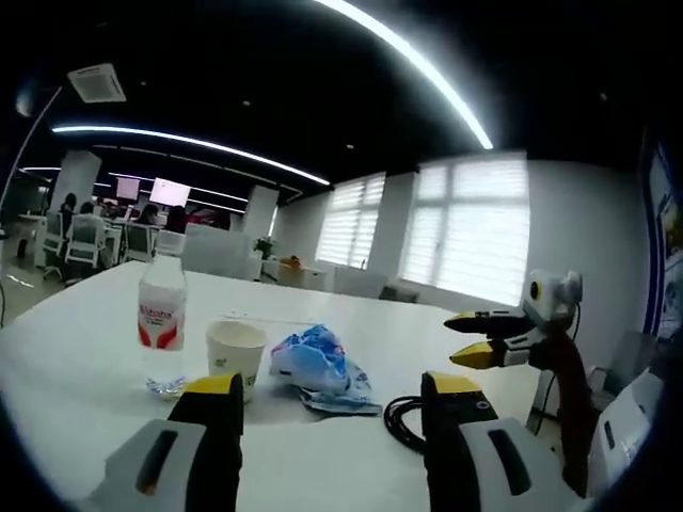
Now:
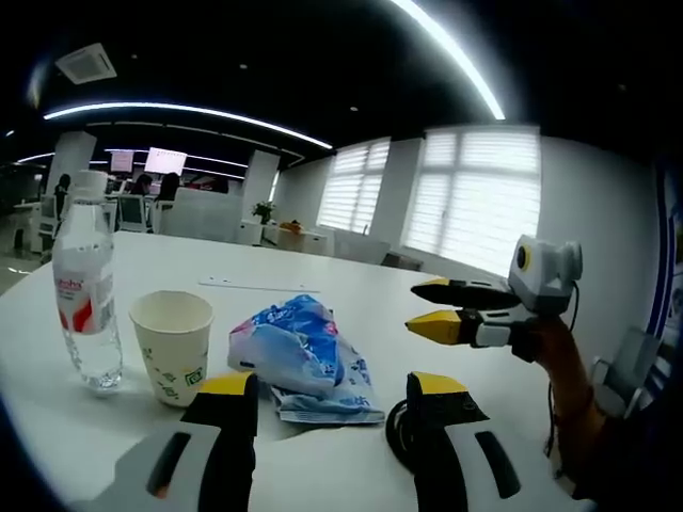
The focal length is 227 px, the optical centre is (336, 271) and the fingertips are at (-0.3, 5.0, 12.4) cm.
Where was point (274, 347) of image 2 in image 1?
[306, 360]
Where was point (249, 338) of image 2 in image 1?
[286, 354]
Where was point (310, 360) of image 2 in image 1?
[330, 368]
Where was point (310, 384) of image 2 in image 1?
[329, 385]
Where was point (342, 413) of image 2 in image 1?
[352, 405]
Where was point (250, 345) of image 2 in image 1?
[287, 358]
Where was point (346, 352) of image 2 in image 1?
[351, 368]
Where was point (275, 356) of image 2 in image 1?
[306, 366]
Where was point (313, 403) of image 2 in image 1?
[332, 398]
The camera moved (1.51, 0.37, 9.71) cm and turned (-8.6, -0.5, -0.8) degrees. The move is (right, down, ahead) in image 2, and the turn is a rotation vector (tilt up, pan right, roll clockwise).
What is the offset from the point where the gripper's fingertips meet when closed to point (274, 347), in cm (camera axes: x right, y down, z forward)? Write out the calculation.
In image 1: (306, 360)
Lens distortion: small
Without the rotation = (306, 360) rotated by (8.6, 0.5, 0.8) degrees = (308, 322)
Shift in x = 308 - 274 = 34 px
Pixels from centre = 308 - 336 = -28 px
Depth = (focal length * move right - pixels from centre * move ahead) / shift = (227 * 1.51 - (-28) * 9.71) / 34 = (342.77 - (-271.88)) / 34 = 614.65 / 34 = 18.1 cm
Right of the camera: about -5.2 cm
Down from the camera: about 6.4 cm
From the fingertips = (right, down, depth) - fingertips = (-5.2, 6.4, 18.1) - (-0.3, 5.0, 12.4) = (-4.9, 1.4, 5.7) cm
Between the fingers? no
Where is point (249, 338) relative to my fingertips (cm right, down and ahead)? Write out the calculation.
In image 1: (286, 354)
Lens distortion: too large to triangulate
Estimated depth: about 17.7 cm
Right of the camera: about -7.4 cm
Down from the camera: about 5.7 cm
From the fingertips = (right, down, depth) - fingertips = (-7.4, 5.7, 17.7) - (-0.3, 5.0, 12.4) = (-7.1, 0.7, 5.3) cm
Between the fingers? no
